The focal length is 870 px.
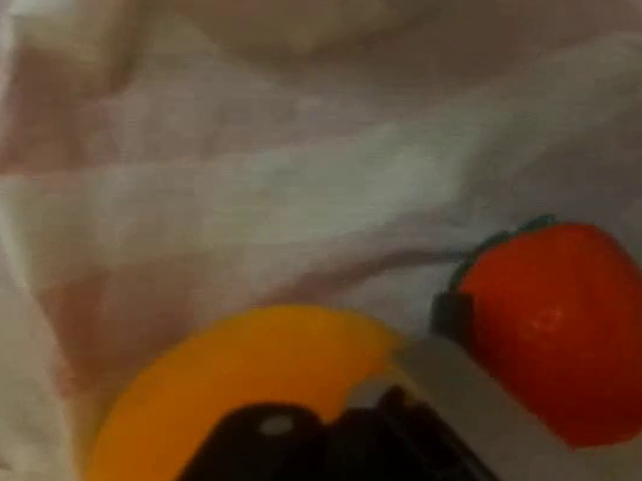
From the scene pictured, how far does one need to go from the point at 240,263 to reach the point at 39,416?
2.31 inches

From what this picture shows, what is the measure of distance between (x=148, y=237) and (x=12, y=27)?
4.8cm

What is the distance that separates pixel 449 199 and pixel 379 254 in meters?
0.02

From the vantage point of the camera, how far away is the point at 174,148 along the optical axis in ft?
0.61

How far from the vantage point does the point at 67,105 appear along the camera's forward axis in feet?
0.59

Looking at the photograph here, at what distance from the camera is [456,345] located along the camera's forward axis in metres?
0.13

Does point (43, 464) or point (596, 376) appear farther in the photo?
point (43, 464)

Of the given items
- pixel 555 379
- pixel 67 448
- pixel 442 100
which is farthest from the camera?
pixel 67 448

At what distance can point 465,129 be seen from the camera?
0.18 metres

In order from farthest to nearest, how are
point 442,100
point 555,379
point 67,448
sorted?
point 67,448
point 442,100
point 555,379

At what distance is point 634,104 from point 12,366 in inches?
5.77

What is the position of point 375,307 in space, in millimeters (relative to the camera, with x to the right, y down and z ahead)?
(12, 15, 195)

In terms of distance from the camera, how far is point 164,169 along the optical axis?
0.19 metres

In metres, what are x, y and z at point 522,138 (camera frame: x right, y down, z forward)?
(0.043, -0.022, 0.183)

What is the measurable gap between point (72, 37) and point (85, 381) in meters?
0.08

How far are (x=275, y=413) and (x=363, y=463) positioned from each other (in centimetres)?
1.3

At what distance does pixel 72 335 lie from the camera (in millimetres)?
202

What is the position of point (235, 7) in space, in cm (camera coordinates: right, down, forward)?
(-1.6, -4.4, 17.1)

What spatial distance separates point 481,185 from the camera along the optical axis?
0.19 m

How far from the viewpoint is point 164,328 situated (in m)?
0.20

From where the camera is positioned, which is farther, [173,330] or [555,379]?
[173,330]

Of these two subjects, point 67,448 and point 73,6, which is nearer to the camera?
point 73,6

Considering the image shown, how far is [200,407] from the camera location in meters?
0.17
